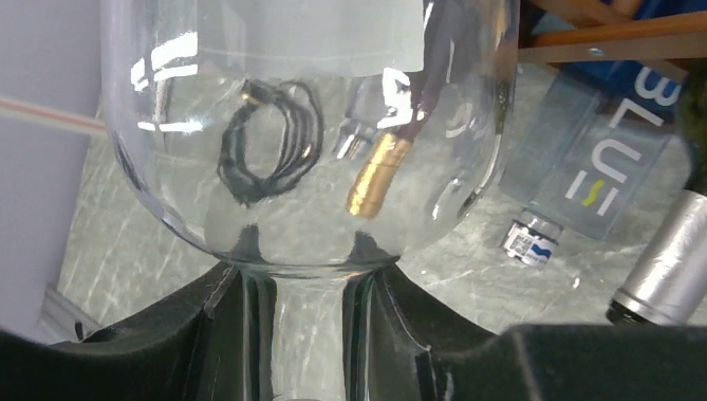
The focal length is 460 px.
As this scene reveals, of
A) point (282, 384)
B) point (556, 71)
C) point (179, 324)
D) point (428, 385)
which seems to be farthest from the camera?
point (556, 71)

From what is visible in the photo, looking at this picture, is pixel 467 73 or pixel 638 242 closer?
pixel 467 73

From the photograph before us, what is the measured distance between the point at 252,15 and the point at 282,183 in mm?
32

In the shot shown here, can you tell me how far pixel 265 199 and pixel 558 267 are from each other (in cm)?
34.2

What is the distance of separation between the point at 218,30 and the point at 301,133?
2.5 cm

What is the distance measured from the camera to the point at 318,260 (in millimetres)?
99

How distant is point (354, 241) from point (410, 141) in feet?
0.08

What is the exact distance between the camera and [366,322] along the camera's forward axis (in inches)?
4.41

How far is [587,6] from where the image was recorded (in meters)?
0.22

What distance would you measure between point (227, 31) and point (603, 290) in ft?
1.19

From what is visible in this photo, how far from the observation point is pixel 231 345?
99 millimetres

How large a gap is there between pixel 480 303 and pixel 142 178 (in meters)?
0.36

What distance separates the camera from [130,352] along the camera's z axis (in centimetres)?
5.2

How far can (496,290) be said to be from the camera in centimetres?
40.1

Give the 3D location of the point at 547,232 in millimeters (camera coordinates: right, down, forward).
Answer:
(127, 21, 307)

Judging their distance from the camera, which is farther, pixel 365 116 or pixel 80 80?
pixel 80 80

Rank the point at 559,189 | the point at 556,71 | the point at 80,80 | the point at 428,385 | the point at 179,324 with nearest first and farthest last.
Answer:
1. the point at 428,385
2. the point at 179,324
3. the point at 559,189
4. the point at 556,71
5. the point at 80,80

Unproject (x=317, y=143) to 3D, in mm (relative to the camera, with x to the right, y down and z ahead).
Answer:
(-7, -11, 89)

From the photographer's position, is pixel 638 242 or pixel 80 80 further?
pixel 80 80

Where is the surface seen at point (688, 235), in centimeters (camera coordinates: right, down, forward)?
(14.3, 1.5, 20.3)

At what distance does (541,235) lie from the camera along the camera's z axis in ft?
1.01

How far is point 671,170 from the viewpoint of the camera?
344 millimetres

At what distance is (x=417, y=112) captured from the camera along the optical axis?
0.295 ft
